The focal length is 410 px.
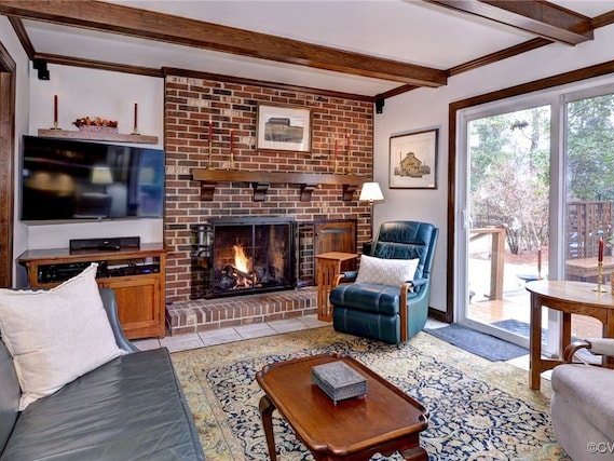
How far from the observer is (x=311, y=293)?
14.7ft

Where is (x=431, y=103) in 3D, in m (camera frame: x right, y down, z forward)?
(1.29, -1.32, 4.26)

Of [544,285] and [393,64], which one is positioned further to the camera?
[393,64]

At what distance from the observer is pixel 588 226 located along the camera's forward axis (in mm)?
2969

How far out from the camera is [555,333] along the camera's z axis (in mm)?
3130

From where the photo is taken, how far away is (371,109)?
504cm

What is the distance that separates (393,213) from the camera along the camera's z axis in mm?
4747

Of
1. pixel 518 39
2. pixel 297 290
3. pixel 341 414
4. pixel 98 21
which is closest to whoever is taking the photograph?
pixel 341 414

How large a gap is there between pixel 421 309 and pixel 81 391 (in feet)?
8.78

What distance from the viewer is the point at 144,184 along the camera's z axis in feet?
12.3

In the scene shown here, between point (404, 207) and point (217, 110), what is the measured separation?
7.40 feet

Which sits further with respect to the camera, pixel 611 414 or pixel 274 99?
pixel 274 99

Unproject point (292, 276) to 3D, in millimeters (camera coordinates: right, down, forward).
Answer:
(-157, 519, 4603)

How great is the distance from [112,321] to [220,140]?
8.14 feet

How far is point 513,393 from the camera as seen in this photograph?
2.55 m

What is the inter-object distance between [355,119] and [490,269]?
7.71ft

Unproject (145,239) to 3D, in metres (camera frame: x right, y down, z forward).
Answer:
(-1.59, 0.08, 4.05)

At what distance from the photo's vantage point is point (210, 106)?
4.13 m

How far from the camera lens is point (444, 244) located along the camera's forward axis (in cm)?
411

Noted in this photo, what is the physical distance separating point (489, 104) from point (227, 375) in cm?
313

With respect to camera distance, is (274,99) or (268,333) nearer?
(268,333)

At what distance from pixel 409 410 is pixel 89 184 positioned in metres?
3.13

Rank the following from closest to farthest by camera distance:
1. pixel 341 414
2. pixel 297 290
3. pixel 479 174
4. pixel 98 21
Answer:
1. pixel 341 414
2. pixel 98 21
3. pixel 479 174
4. pixel 297 290
